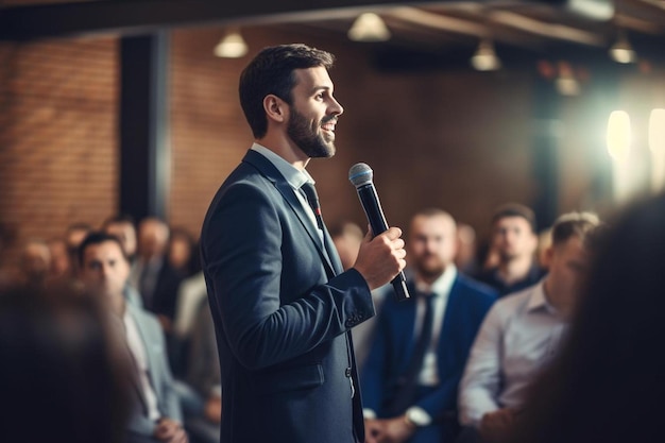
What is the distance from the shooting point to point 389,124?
13.5 metres

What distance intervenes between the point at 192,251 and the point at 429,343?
337 cm

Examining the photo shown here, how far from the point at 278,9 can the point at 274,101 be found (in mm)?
3693

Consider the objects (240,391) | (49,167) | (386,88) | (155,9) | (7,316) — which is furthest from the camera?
(386,88)

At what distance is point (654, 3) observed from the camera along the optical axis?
8492 millimetres

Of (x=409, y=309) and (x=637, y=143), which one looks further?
(x=637, y=143)

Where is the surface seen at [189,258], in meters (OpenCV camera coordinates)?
(-1.11, 0.29, 7.29)

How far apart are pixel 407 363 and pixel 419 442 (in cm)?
32

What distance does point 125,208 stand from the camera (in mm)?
7484

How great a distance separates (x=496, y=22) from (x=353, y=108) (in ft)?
9.98

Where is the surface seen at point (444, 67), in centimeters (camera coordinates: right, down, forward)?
(151, -207, 1260)

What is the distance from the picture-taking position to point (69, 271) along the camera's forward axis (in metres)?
5.65

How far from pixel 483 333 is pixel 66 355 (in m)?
2.67

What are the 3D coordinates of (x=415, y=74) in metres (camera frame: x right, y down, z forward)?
(1.22, -2.15, 13.77)

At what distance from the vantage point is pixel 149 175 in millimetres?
7355

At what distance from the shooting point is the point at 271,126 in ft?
6.19

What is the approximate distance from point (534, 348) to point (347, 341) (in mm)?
1531

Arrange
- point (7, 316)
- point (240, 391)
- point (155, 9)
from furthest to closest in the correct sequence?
point (155, 9) > point (240, 391) > point (7, 316)

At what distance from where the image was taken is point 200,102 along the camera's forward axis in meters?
10.6

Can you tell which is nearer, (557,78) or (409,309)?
(409,309)

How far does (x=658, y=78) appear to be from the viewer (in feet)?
41.6

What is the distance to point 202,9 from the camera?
5516 millimetres

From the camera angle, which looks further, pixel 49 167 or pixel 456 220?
pixel 456 220
